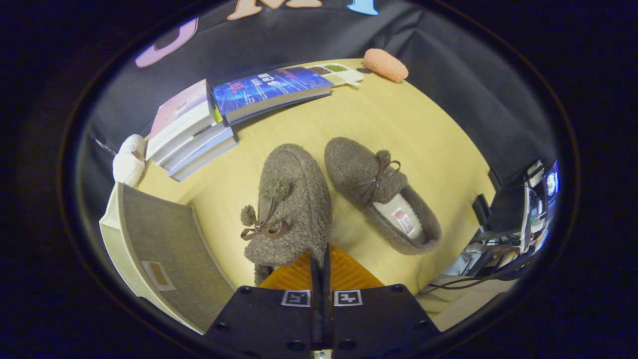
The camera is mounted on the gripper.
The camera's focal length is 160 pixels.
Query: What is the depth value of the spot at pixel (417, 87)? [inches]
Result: It's about 25.3 inches away.
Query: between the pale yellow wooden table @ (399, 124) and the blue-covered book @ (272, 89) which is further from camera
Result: The pale yellow wooden table sits farther back.
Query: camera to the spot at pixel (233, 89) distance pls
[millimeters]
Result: 273 millimeters or so.
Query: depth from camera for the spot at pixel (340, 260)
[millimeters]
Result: The spot at pixel (340, 260) sits about 112 millimeters away.
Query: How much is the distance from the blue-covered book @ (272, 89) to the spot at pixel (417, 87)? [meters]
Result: I get 0.840 meters.
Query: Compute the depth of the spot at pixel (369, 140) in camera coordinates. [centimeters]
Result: Roughly 30.8 centimeters from the viewpoint.
